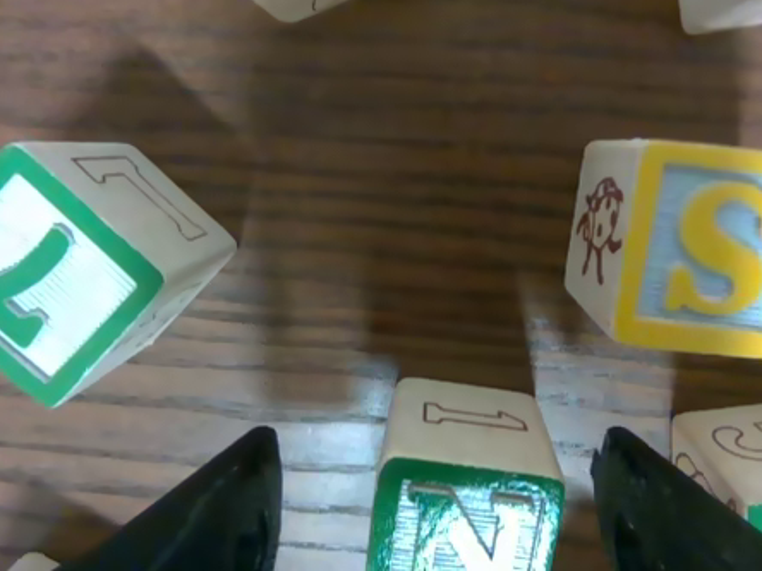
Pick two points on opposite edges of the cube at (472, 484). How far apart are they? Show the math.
Physical size ≈ 2.9 cm
Endpoints: (379, 472), (563, 497)
Size in the image = sqrt((563 - 379)^2 + (497 - 472)^2) = 186 px
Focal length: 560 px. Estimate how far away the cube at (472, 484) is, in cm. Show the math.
Distance from the camera = focal length * physical size / size in the image = 560 * 2.9 / 186 = 8.7 cm
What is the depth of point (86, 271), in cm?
8.0
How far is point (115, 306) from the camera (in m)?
0.082
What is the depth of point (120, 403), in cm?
11.8
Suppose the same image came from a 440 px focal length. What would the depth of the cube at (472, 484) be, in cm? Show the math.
Distance from the camera = focal length * physical size / size in the image = 440 * 2.9 / 186 = 6.9 cm
